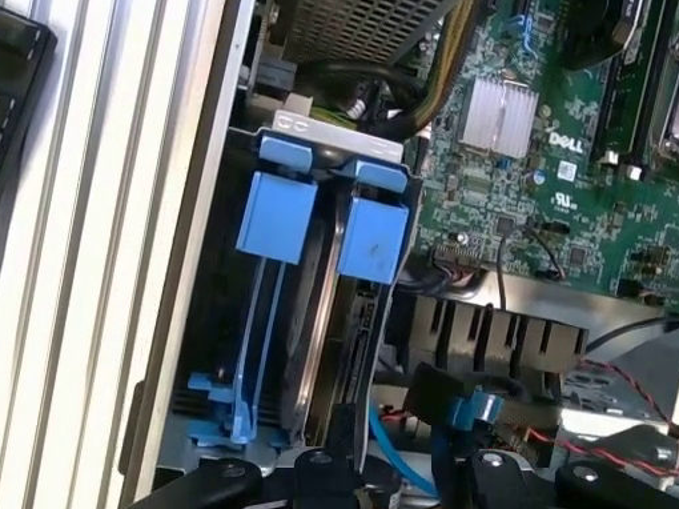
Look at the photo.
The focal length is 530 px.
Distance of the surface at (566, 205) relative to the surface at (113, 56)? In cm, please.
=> About 29.7cm.
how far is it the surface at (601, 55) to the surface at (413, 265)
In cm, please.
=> About 16.0cm.
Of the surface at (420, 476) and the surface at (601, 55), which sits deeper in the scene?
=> The surface at (601, 55).
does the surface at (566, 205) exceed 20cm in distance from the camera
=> Yes.
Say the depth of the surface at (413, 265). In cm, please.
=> About 33.0cm.
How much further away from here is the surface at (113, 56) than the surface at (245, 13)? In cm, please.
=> About 15.4cm.
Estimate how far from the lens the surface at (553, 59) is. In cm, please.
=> About 33.7cm.
